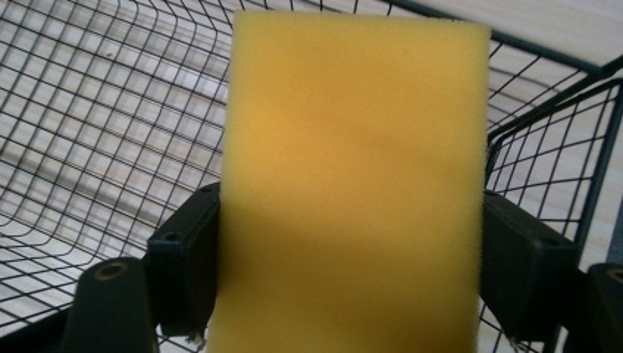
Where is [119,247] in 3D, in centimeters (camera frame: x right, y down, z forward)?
(-10.6, 4.0, 17.6)

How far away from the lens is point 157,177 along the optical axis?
179 mm

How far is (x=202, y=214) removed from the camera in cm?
7.6

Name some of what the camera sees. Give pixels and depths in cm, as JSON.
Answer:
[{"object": "sponge", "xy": [356, 183], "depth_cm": 7.9}]

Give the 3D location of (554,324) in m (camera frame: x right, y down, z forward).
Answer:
(0.051, 0.031, 0.066)

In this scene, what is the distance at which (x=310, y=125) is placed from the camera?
7.9 cm

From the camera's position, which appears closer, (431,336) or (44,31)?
(431,336)

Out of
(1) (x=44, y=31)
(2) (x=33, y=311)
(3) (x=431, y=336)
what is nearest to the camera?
(3) (x=431, y=336)

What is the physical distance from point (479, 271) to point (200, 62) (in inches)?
6.91

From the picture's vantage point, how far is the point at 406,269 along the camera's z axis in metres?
0.078

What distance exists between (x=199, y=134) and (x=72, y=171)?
0.077 metres

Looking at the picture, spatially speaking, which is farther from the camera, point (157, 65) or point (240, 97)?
point (157, 65)

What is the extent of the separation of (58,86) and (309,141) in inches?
7.65

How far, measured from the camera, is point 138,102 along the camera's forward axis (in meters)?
0.186

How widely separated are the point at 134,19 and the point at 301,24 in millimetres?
166

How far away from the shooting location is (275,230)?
79mm

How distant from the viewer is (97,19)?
0.640 ft

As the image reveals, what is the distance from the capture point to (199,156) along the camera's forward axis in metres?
0.179
